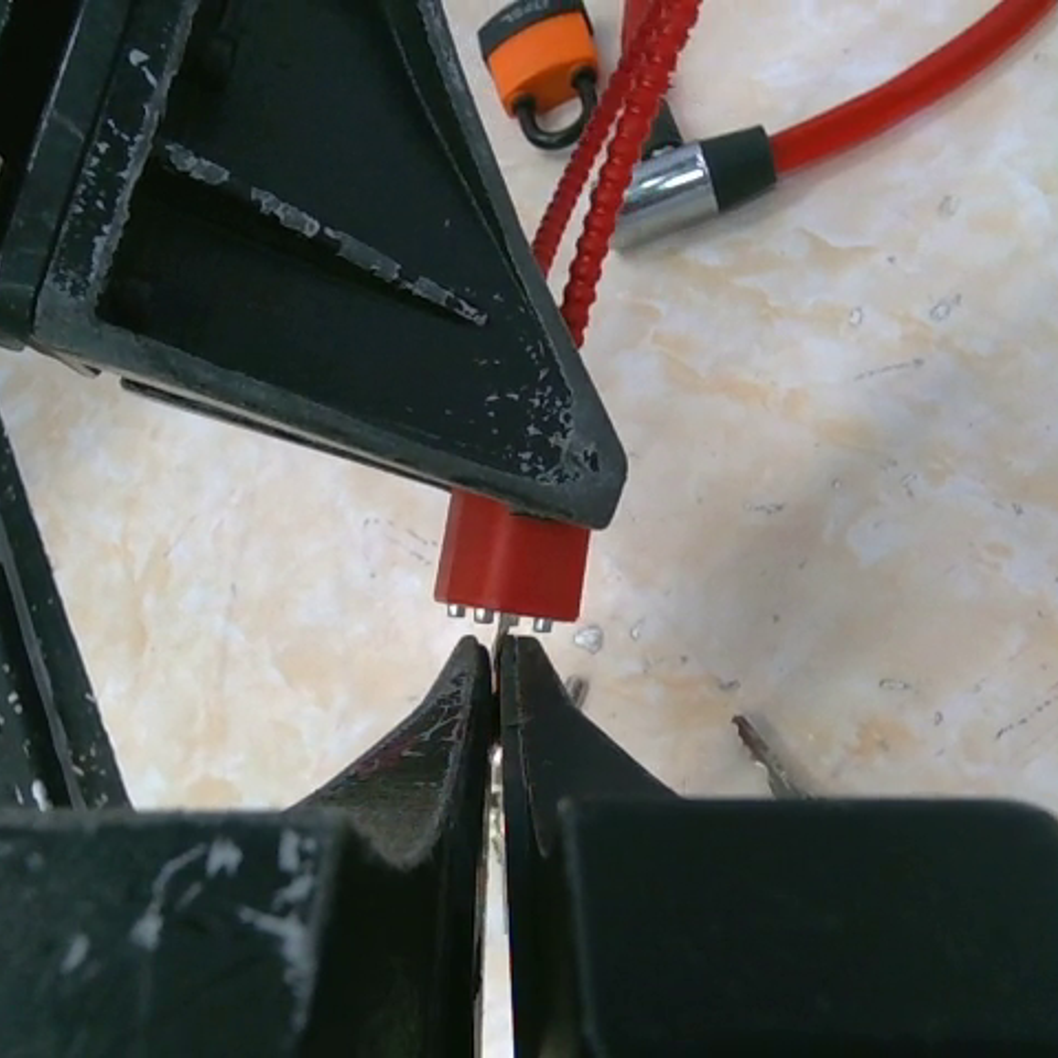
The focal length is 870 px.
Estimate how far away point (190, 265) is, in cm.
10.6
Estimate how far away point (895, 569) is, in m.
0.234
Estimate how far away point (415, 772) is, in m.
0.087
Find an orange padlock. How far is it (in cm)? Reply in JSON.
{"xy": [538, 42], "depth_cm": 34.1}
